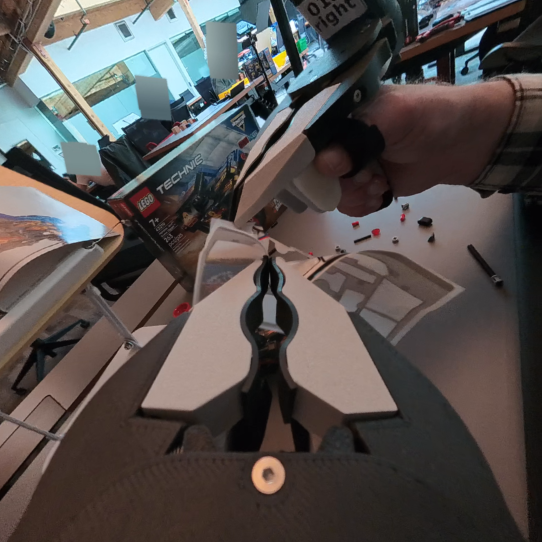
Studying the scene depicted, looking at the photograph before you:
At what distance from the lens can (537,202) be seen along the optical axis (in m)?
0.269

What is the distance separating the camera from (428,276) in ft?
0.461

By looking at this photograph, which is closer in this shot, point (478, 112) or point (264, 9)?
point (478, 112)

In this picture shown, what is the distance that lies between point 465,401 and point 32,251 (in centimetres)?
38.5

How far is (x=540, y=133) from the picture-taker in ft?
0.677

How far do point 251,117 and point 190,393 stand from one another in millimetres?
496

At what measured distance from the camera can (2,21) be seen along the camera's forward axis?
5.008m

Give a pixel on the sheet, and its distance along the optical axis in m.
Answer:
(227, 260), 0.166 m

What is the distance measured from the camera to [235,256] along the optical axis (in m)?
0.167

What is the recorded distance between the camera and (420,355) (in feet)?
0.758

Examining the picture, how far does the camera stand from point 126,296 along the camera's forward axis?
0.602 meters

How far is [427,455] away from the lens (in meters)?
0.053

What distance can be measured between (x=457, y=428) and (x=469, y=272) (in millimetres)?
265

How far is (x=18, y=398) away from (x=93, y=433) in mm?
2767

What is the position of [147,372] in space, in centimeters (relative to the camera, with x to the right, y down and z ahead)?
(-3.4, 2.8, 7.1)

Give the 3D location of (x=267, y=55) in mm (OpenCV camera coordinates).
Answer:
(-43, -2131, 2850)

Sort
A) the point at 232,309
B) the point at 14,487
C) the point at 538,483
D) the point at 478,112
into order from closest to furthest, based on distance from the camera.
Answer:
the point at 232,309 → the point at 538,483 → the point at 478,112 → the point at 14,487

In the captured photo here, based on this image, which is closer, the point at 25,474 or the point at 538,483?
the point at 538,483

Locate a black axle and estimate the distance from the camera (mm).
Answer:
(483, 263), 264 mm
